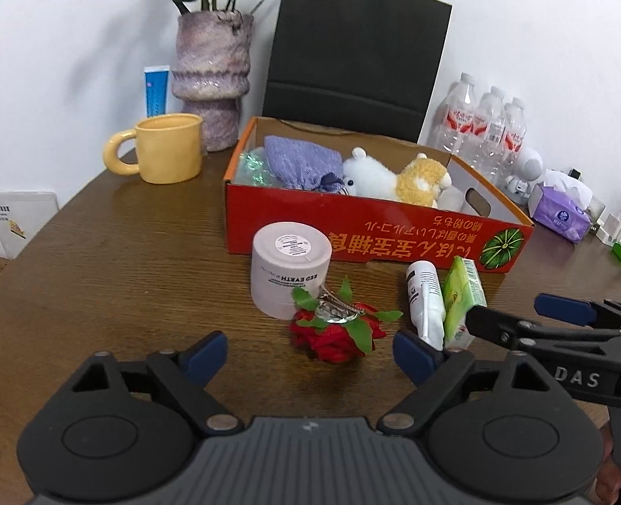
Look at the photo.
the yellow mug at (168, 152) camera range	33.7 cm.
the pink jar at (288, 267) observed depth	19.0 cm.
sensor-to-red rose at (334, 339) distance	17.3 cm.
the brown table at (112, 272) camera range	22.4 cm.
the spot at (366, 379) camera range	18.7 cm.
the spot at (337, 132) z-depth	42.3 cm.
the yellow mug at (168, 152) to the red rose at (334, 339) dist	31.1 cm.
